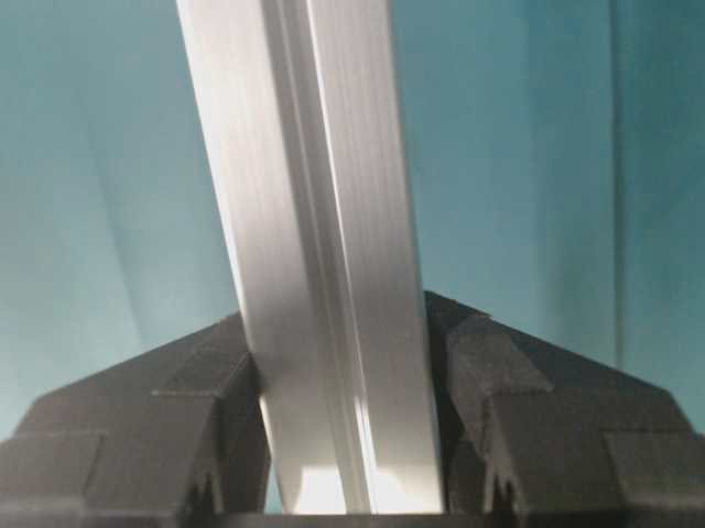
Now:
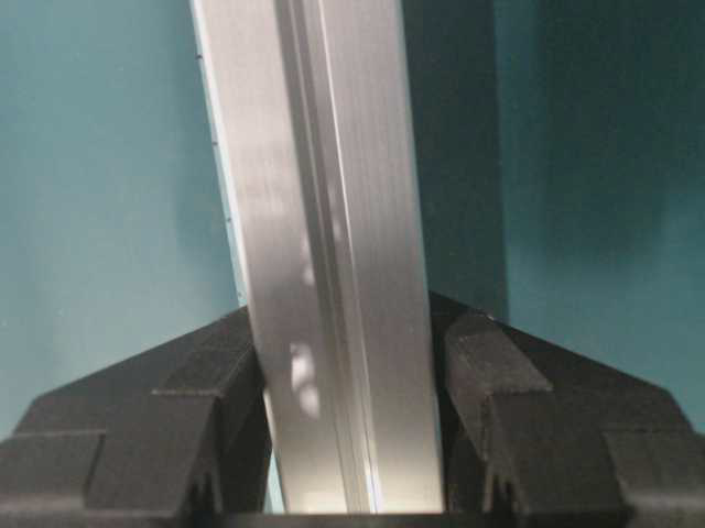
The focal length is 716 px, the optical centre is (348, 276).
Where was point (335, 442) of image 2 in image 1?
moved
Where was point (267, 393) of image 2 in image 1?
moved
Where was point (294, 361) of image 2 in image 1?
moved
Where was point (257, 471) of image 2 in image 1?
on the gripper
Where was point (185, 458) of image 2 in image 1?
on the gripper
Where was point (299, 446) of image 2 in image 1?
moved
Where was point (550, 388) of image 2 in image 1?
on the gripper
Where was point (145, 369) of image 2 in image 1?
on the gripper
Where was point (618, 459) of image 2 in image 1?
on the gripper
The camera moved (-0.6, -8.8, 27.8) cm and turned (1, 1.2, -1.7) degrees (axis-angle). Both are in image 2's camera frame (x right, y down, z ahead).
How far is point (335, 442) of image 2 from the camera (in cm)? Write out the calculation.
Same point in image 1: it moved, so can't triangulate
Estimated depth: about 12.6 cm
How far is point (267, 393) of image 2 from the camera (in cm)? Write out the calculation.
Same point in image 1: it moved, so can't triangulate
Estimated depth: about 12.4 cm
